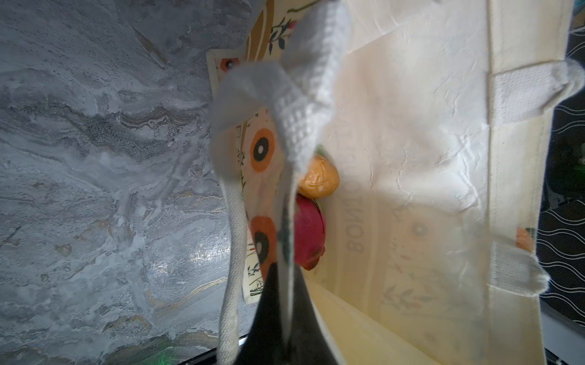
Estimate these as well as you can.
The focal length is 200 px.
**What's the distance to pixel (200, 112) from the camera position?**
29.1 centimeters

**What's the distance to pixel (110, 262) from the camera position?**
26.1 centimeters

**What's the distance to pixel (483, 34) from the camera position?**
16.3 centimeters

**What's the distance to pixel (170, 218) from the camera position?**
28.5 centimeters

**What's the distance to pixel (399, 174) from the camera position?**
25.4 centimeters

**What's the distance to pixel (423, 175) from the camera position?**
23.9 centimeters

